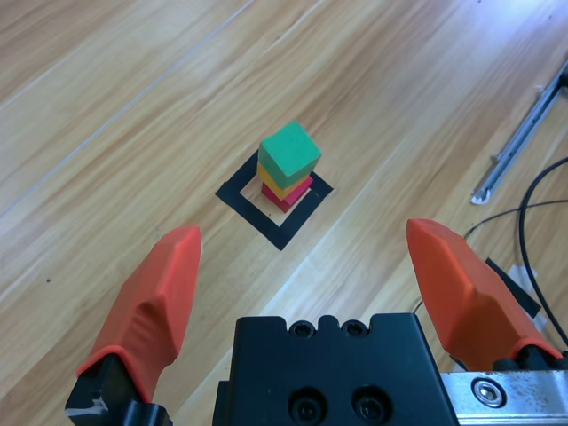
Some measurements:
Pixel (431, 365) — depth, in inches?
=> Around 2.7 inches
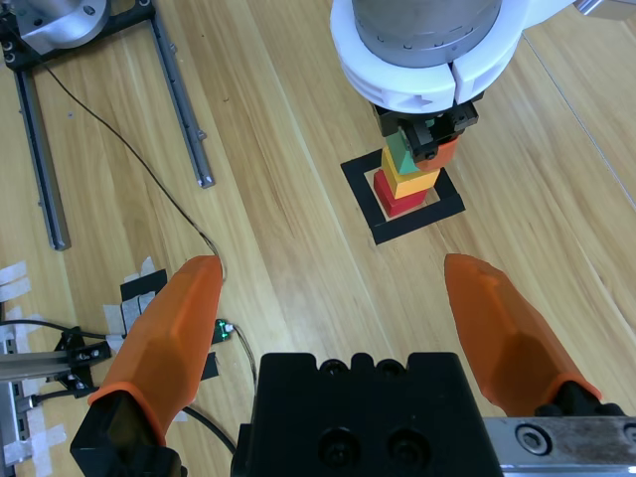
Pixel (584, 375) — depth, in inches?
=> Around 14.4 inches
